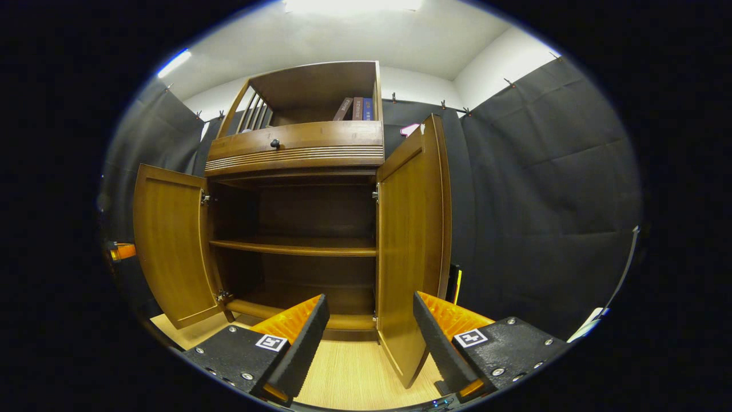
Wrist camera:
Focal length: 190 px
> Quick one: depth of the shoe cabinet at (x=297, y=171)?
~0.456 m.
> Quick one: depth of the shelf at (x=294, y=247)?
~0.477 m.
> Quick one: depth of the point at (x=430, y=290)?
~0.178 m.
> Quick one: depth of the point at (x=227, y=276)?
~0.501 m.
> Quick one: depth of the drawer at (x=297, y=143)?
~0.447 m.
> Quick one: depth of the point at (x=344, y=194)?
~0.801 m.
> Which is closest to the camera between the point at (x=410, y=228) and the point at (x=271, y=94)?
The point at (x=410, y=228).
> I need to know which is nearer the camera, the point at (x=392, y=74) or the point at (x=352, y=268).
The point at (x=352, y=268).
